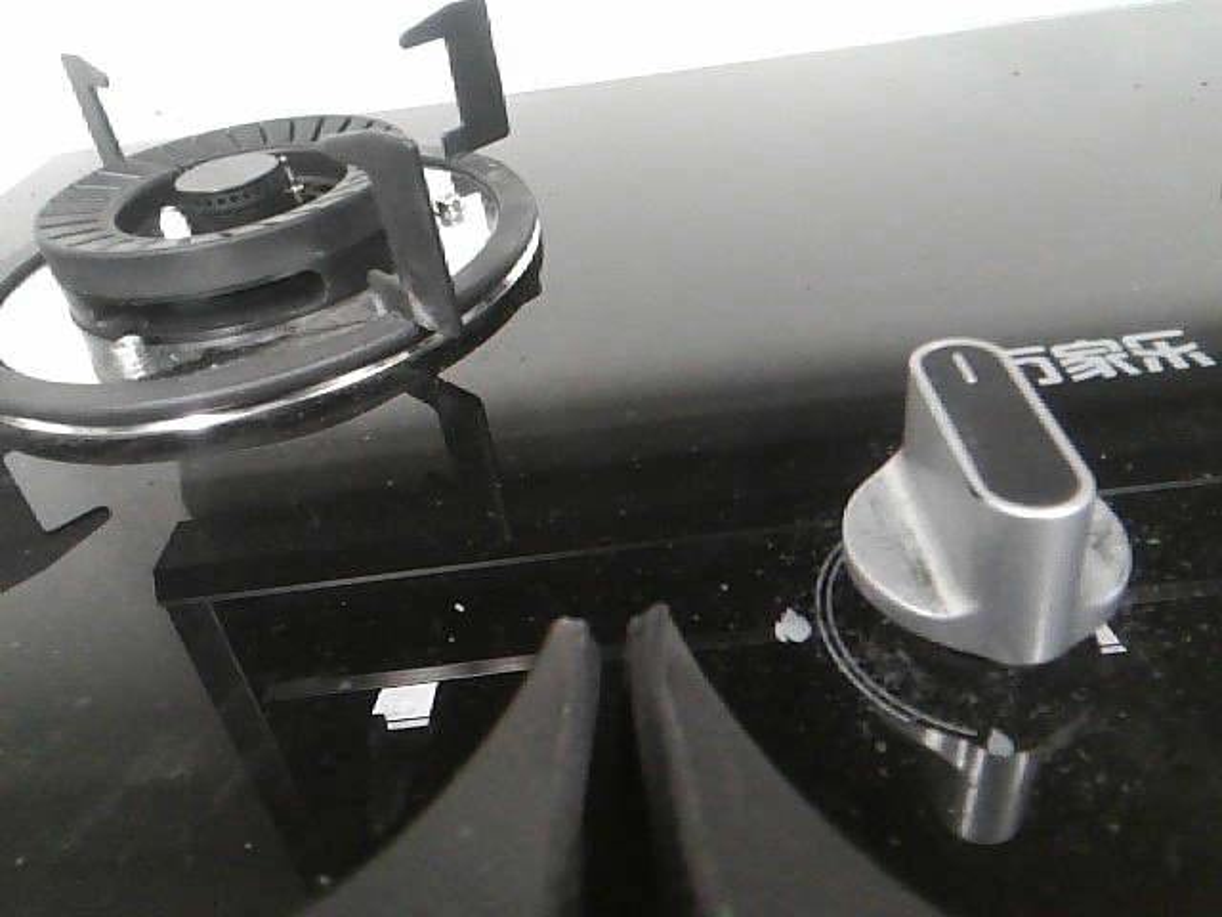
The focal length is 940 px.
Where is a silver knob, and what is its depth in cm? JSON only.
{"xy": [991, 507], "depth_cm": 12.6}
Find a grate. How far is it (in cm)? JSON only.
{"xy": [413, 234], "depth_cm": 23.7}
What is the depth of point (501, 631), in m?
0.178
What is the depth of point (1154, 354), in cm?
23.1
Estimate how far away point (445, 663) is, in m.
0.173
